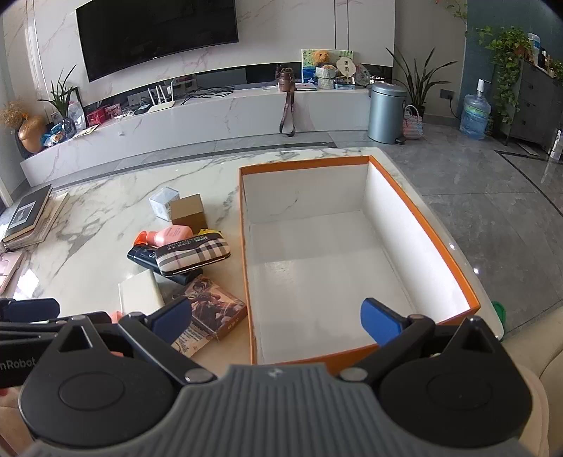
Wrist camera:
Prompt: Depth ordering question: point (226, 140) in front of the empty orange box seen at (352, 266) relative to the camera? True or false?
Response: False.

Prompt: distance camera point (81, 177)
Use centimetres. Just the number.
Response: 165.1

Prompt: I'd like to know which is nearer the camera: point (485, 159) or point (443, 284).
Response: point (443, 284)

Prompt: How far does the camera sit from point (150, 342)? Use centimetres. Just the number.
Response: 6.7

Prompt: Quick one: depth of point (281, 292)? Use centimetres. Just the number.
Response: 35.7

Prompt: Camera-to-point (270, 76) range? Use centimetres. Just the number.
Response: 174.3

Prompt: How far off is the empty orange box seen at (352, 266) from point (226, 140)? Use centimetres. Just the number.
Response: 161.0

